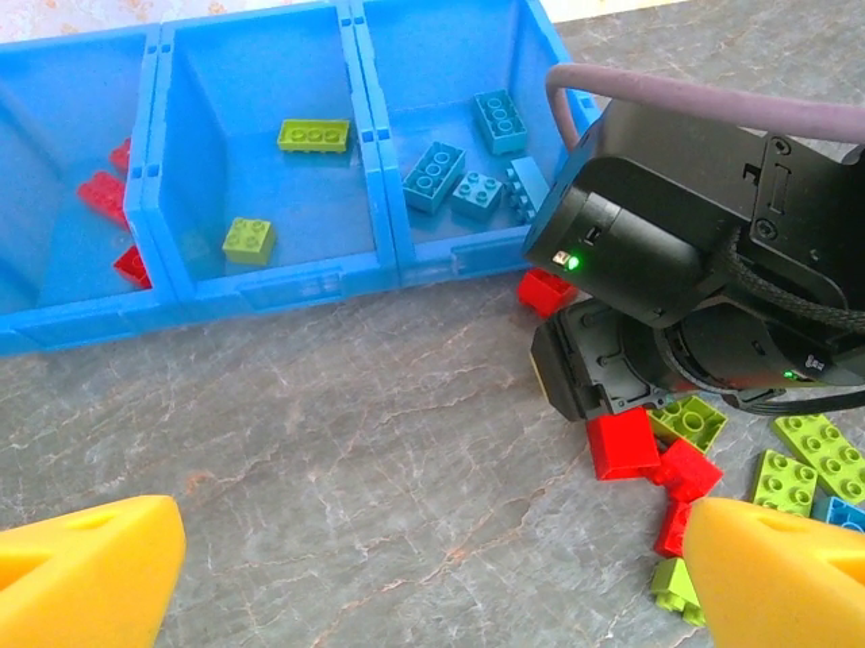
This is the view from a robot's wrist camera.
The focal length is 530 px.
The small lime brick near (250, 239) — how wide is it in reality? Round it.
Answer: 4 centimeters
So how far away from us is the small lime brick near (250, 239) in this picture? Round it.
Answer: 43 centimeters
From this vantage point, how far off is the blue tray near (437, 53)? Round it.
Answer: 48 centimeters
